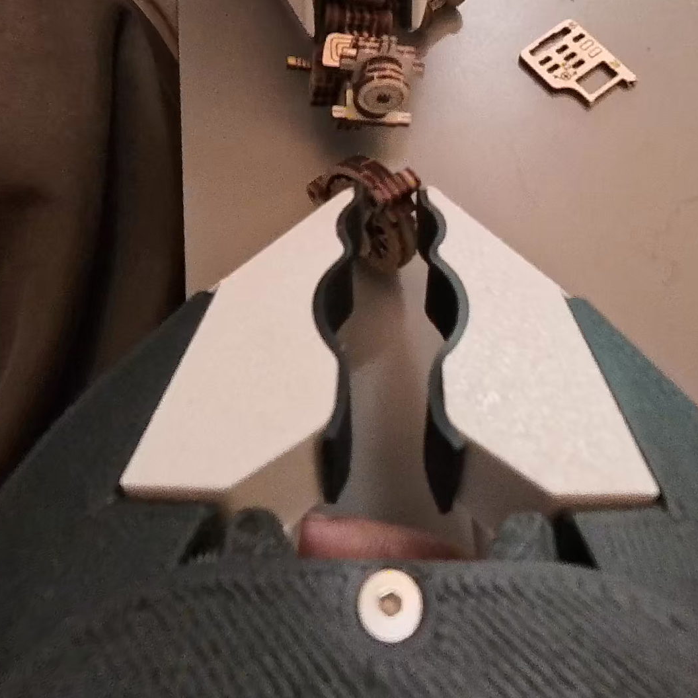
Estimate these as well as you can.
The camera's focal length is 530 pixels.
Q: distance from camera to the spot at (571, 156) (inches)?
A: 7.1 inches
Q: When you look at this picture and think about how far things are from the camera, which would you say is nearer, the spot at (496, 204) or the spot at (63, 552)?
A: the spot at (63, 552)
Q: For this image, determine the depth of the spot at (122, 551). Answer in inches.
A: 2.6 inches
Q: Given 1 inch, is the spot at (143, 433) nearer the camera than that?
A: no
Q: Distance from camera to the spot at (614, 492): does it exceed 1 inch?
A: yes
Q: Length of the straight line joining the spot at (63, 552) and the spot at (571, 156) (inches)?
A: 7.3 inches
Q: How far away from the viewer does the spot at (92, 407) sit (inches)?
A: 3.2 inches
